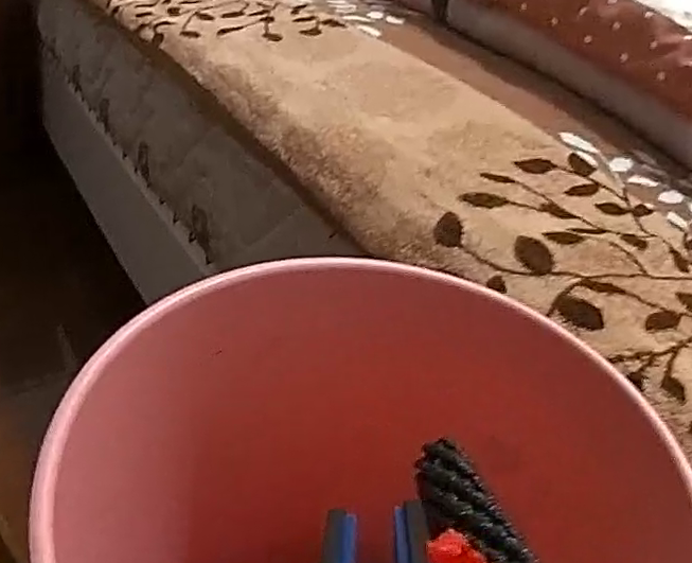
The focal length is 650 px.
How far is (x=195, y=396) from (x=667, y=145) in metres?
0.401

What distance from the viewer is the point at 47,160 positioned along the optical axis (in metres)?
1.187

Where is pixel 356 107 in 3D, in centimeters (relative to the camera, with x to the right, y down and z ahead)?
(0.7, -12.4, 45.5)

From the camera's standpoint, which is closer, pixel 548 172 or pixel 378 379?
pixel 378 379

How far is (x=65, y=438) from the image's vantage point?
0.578 feet

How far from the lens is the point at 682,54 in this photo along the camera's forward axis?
1.341 feet

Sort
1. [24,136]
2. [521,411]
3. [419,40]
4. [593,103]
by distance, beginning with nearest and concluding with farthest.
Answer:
[521,411] → [593,103] → [419,40] → [24,136]

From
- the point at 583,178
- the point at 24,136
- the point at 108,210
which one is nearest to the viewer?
the point at 583,178

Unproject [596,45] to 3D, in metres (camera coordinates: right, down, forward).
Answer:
(0.194, -0.192, 0.468)

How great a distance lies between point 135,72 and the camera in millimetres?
677

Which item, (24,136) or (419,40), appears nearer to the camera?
(419,40)

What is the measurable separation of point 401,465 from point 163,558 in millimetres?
124

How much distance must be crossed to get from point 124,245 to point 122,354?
68.0 centimetres

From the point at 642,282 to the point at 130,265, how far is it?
0.686 metres

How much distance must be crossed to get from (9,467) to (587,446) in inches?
28.94

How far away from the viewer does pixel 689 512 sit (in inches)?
7.72

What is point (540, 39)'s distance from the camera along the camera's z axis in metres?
0.532

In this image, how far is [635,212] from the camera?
37.5 centimetres

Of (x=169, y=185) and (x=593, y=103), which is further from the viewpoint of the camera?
(x=169, y=185)

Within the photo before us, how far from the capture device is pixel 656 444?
22.2cm

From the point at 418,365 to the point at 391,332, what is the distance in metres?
0.020

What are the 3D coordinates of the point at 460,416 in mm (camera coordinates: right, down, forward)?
(52, 61, 290)

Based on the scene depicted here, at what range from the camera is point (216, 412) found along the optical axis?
0.844ft
